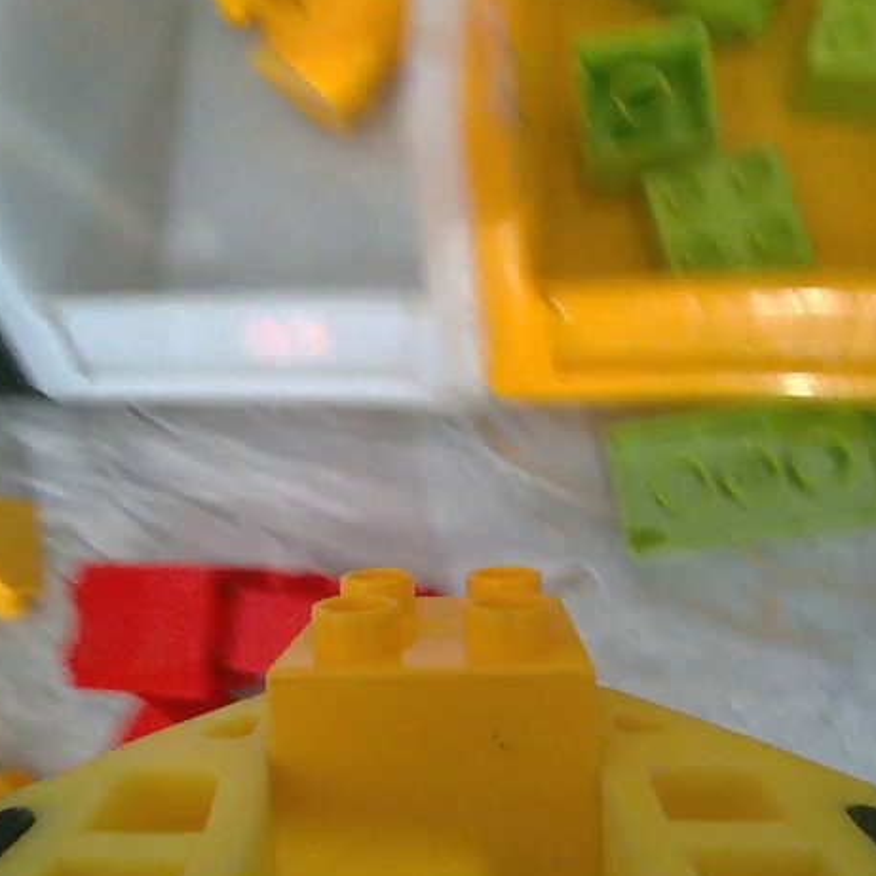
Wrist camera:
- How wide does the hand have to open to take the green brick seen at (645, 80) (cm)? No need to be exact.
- Approximately 3 cm.
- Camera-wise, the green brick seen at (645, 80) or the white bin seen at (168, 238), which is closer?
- It looks like the green brick is nearer.
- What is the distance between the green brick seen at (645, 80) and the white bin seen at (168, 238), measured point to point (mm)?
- About 146 mm, straight-line.
